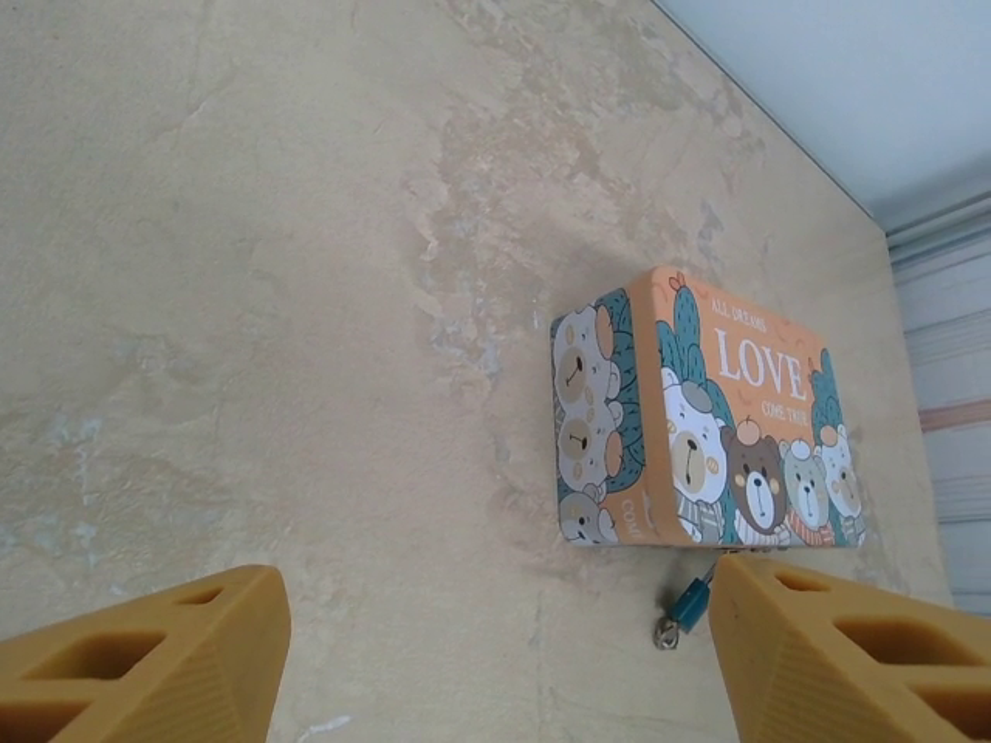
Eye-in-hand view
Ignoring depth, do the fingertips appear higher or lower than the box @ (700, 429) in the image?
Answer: lower
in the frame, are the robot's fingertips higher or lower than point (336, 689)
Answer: higher
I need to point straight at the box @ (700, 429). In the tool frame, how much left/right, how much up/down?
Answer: right by 0.092 m, down by 0.071 m
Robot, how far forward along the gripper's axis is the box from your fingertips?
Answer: about 0.161 m
